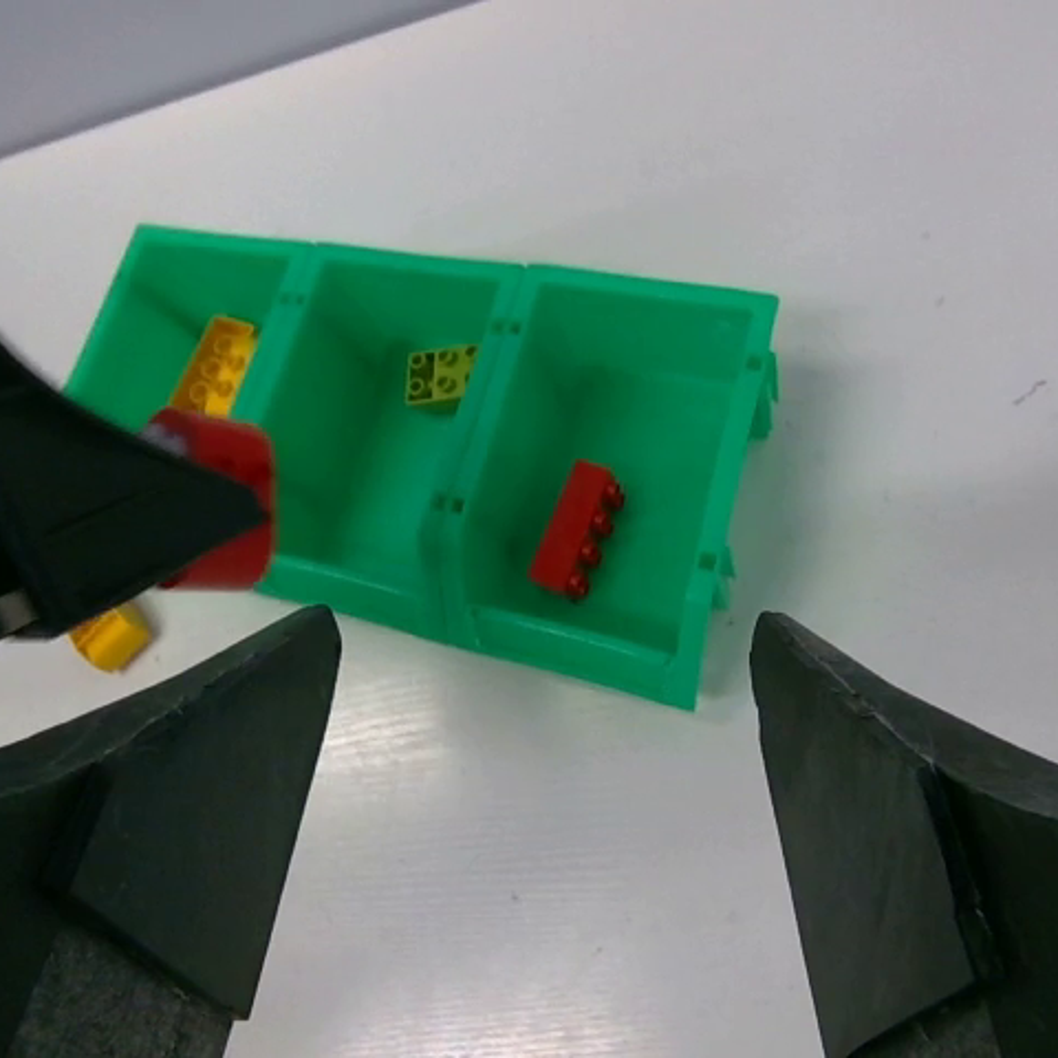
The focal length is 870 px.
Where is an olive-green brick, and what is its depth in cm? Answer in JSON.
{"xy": [437, 378], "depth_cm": 46.4}
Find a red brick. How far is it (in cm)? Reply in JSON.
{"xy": [574, 527], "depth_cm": 41.1}
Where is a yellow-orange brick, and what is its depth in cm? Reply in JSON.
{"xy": [219, 364], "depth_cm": 49.7}
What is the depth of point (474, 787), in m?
0.420
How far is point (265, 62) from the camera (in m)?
0.630
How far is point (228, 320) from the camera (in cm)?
50.6
